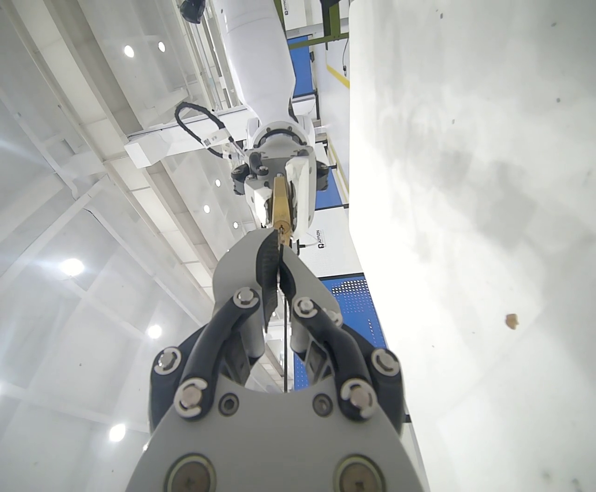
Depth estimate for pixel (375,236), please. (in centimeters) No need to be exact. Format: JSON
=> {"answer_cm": 49}
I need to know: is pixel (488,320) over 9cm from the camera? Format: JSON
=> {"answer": true}
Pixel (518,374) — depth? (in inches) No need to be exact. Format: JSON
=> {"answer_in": 6}
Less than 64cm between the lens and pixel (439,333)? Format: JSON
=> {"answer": true}
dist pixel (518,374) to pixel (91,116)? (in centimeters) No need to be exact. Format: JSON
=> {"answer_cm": 420}
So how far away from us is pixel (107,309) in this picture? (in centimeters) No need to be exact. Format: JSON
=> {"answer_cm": 284}
